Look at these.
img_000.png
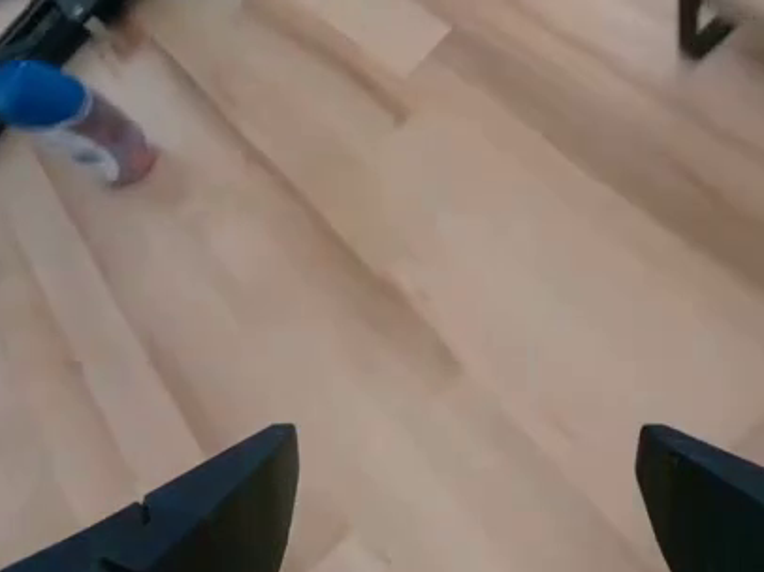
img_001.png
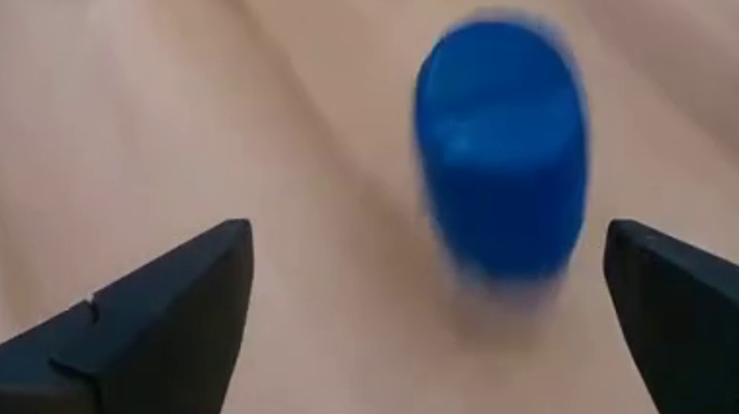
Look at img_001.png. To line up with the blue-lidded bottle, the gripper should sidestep right.
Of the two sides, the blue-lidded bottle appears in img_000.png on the left.
